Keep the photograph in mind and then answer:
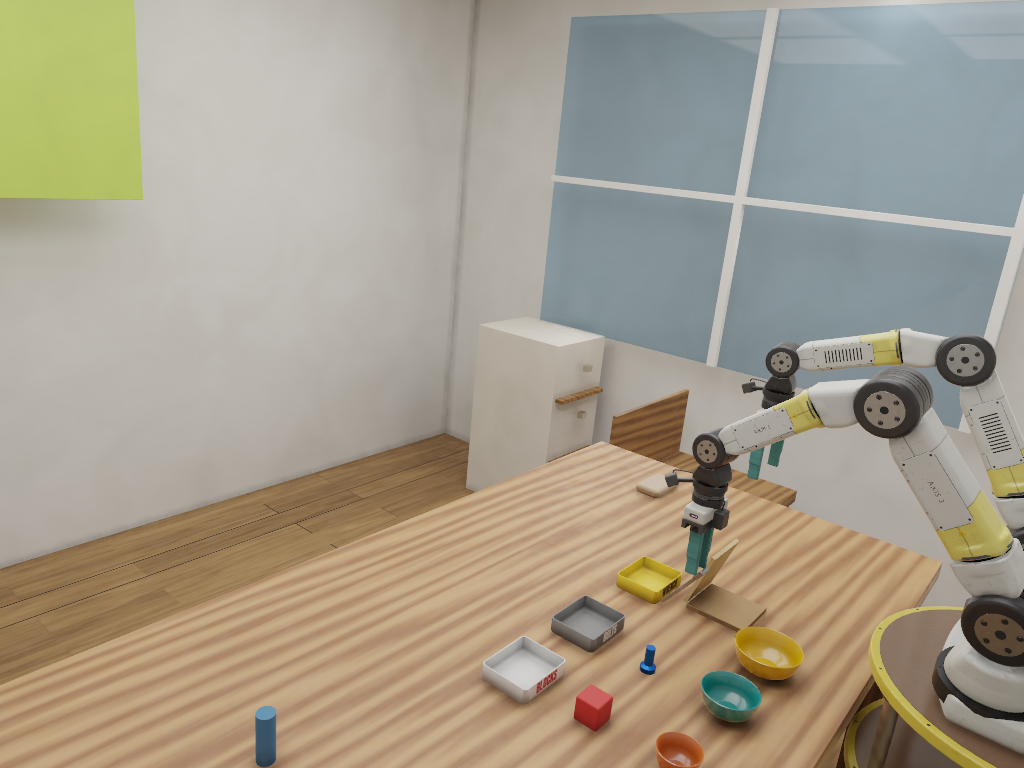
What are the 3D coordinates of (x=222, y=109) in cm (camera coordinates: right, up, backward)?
(-121.8, 115.5, -323.6)

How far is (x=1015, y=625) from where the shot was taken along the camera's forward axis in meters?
1.196

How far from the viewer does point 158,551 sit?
3.241 m

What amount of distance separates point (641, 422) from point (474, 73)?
7.446 feet

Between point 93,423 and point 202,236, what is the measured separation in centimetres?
89.8

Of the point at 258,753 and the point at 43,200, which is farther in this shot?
the point at 43,200

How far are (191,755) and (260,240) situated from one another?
8.861 feet

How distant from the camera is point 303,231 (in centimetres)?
369.6

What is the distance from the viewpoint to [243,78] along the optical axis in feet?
10.736

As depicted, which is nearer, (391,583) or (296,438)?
(391,583)

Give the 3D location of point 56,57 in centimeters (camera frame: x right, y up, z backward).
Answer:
(-147.7, 105.9, -249.4)

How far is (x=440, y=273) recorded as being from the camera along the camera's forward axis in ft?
14.735

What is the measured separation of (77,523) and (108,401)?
0.531m

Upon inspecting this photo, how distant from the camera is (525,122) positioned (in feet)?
13.412

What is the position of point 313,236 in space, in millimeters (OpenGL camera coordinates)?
(-967, 719, -3748)

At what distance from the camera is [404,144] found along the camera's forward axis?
4039 mm

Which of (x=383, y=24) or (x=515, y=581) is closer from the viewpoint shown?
(x=515, y=581)

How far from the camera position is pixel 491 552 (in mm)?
1930

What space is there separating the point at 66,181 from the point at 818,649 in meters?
2.685

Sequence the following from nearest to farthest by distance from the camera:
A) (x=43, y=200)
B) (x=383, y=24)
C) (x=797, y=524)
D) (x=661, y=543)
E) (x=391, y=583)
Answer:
(x=391, y=583)
(x=661, y=543)
(x=797, y=524)
(x=43, y=200)
(x=383, y=24)

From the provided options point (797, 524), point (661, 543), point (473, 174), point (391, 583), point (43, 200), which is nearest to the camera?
point (391, 583)

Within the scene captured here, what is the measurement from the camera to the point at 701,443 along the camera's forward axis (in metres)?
1.511

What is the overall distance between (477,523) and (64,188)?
6.050 ft
